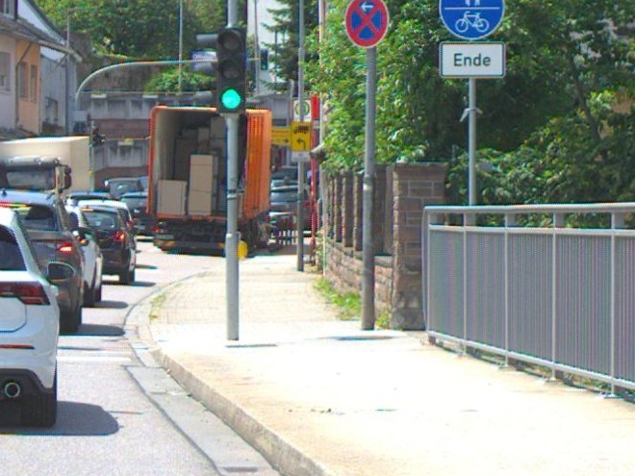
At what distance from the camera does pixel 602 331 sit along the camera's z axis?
77.7 feet

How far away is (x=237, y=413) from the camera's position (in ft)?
75.7

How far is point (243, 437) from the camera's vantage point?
68.6 ft

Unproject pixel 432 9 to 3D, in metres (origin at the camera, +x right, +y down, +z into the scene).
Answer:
(1.27, -2.53, 36.83)

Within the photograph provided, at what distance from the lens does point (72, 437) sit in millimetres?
20456

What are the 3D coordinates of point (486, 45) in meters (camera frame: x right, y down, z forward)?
(1.54, -1.75, 30.31)

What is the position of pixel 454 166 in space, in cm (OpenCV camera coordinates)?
(146, -75, 3528)

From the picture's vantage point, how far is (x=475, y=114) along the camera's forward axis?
37.2 meters

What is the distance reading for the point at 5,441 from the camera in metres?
20.1

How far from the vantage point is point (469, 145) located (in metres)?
37.7

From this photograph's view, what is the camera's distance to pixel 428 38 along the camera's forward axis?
119 feet

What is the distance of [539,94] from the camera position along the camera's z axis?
3671 centimetres
